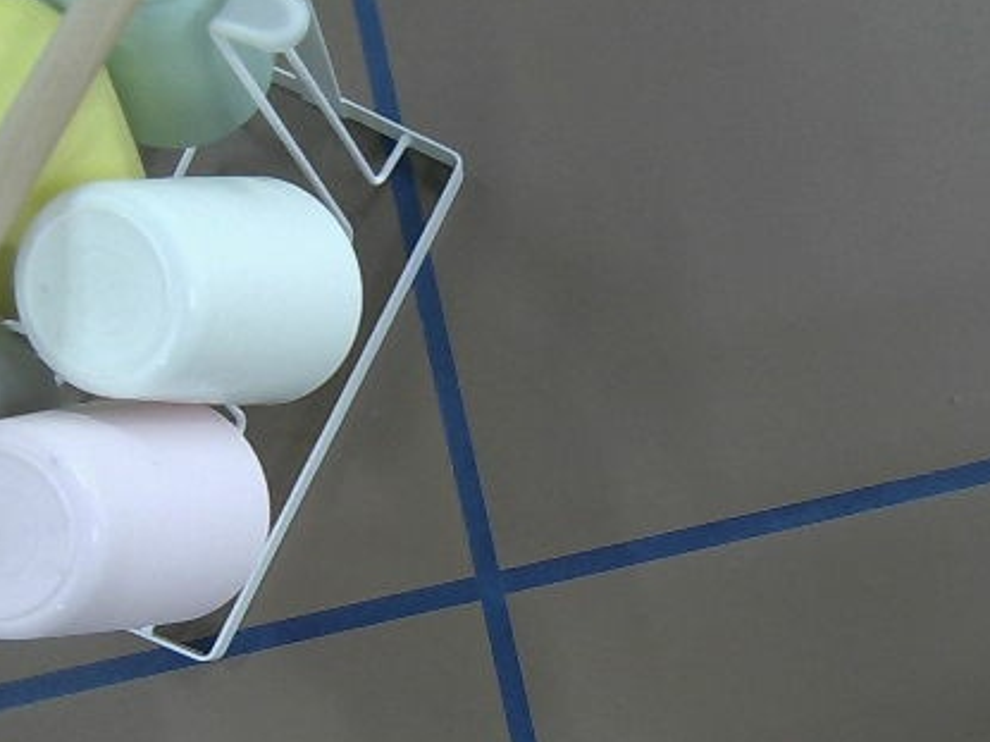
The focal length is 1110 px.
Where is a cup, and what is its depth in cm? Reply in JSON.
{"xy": [192, 289], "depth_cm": 29.6}
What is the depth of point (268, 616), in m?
0.446
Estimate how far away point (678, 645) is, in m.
0.452
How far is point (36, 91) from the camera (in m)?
0.284
